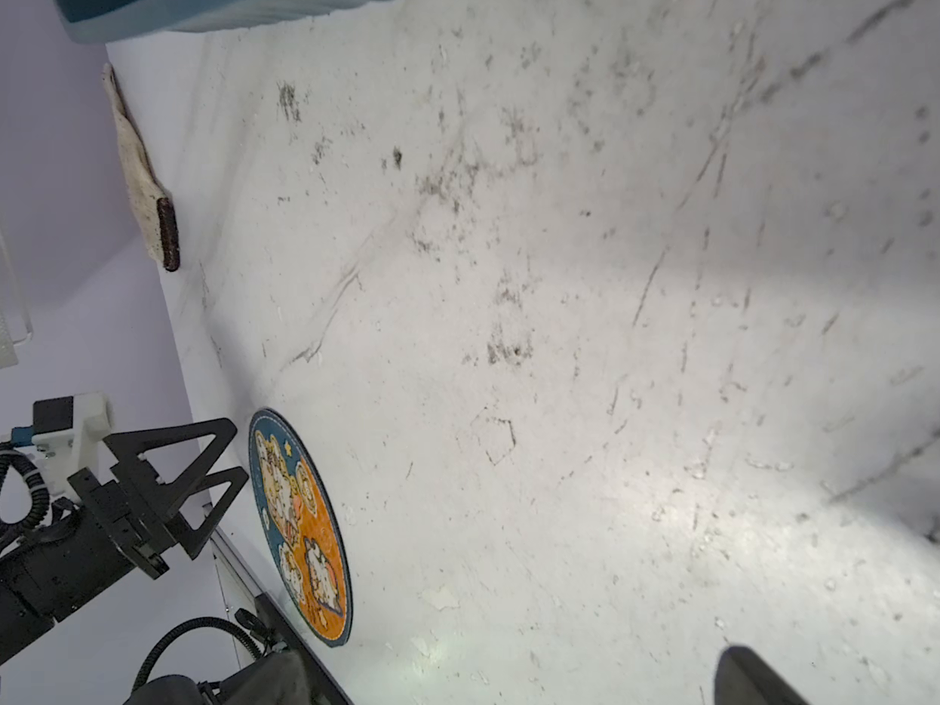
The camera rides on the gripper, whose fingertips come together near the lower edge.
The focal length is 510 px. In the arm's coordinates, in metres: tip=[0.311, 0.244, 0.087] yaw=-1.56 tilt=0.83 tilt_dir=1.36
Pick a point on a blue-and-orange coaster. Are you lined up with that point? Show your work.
Blue-and-orange coaster: pixel (296, 510)
Spot straight below the gripper: (698, 531)
Error right in the picture ≈ -0.305 m
Error up in the picture ≈ -0.120 m, after correcting for the viewing angle (in raw pixels, the point is above the landing spot)
Picture right, in the arm's axes = (cos(yaw), sin(yaw)) = (cos(-1.56), sin(-1.56)) = (0.011, -1.000)
Picture up, in the arm's axes = (-sin(yaw), cos(yaw)) = (1.000, 0.011)
Move = error right × picture right + error up × picture up = -0.305 × (0.011, -1.000) + (-0.120) × (1.000, 0.011) = (-0.123, 0.304) m
New position = tip + move = (0.311, 0.244) + (-0.123, 0.304) = (0.188, 0.548) m
Length of the move = √((-0.123)² + 0.304²) = 0.328 m
Lined up (within 0.02 m)? 0.328 ≥ 0.02, so no
